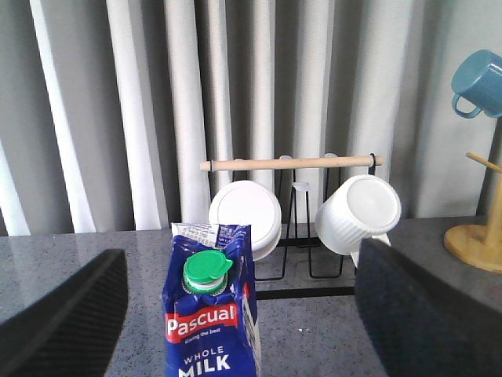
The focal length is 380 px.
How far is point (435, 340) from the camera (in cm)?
7.3
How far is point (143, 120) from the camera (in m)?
0.617
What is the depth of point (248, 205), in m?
0.460
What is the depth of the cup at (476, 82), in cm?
52.8
